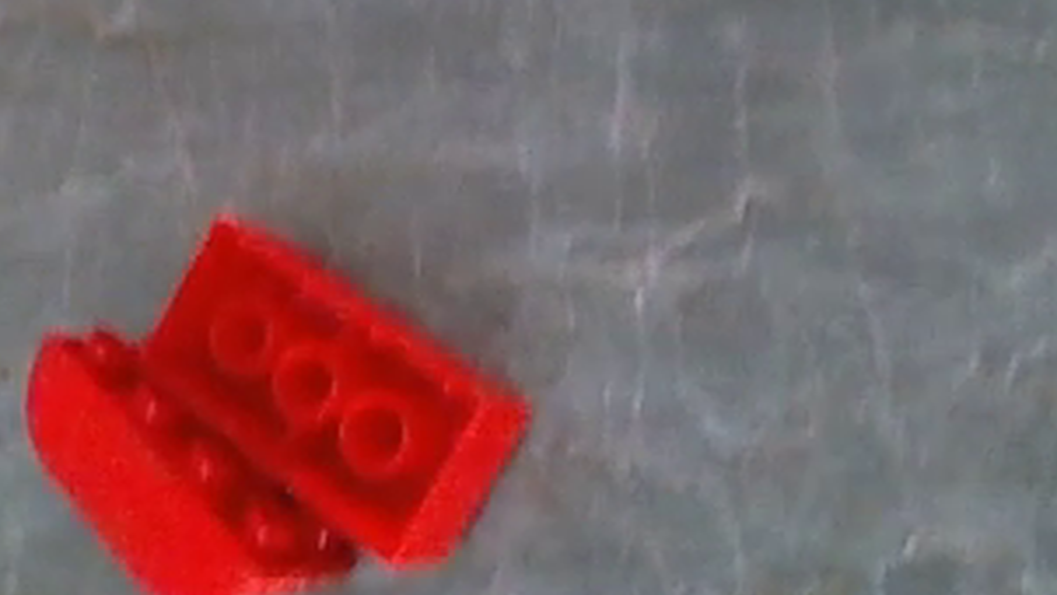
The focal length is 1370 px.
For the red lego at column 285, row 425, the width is 7.4 cm.
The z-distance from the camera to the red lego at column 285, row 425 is 23.8 cm.
